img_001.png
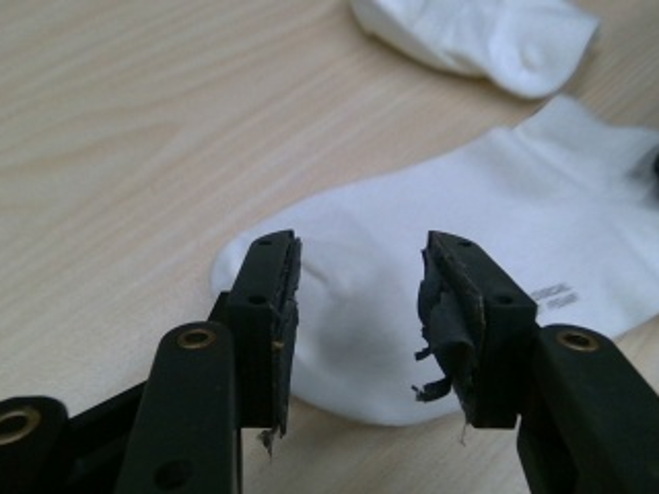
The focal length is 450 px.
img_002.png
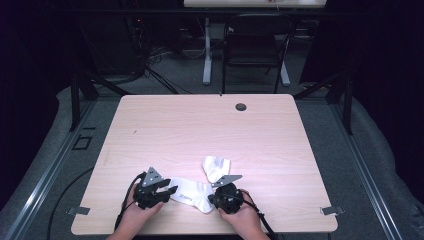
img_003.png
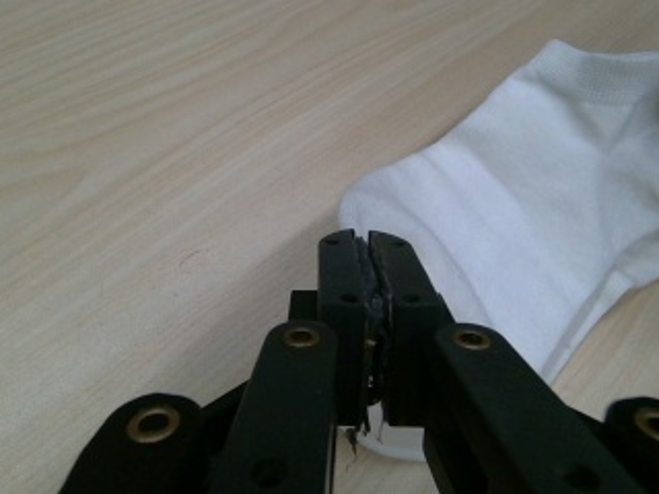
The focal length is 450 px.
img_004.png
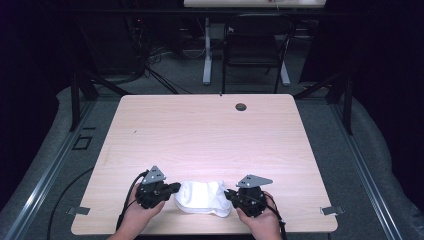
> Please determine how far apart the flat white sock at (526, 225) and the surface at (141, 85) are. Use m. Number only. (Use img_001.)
0.158
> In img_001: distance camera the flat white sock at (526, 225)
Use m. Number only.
0.153
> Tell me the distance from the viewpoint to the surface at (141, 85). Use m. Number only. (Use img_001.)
0.181
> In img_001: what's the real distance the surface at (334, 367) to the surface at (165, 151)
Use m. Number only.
0.100
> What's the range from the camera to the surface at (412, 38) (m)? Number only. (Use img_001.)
0.187
